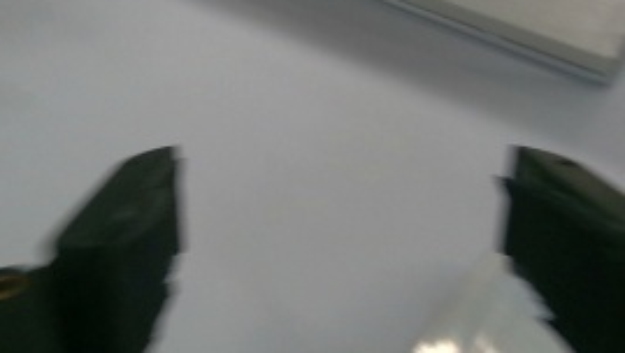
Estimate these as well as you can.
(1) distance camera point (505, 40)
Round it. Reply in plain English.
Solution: 25 centimetres or so.
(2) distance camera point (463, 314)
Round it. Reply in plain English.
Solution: 19 centimetres or so.
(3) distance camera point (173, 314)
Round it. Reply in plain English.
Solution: 20 centimetres or so.
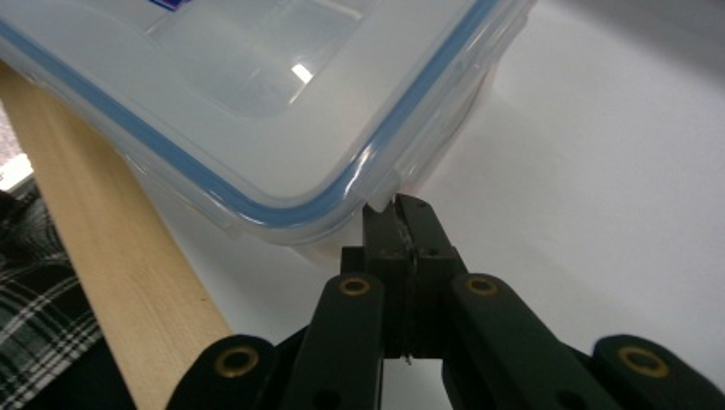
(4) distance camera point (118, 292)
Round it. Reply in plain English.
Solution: 16 centimetres or so.
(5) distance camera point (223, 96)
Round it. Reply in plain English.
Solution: 18 centimetres or so.
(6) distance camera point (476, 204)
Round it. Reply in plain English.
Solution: 15 centimetres or so.
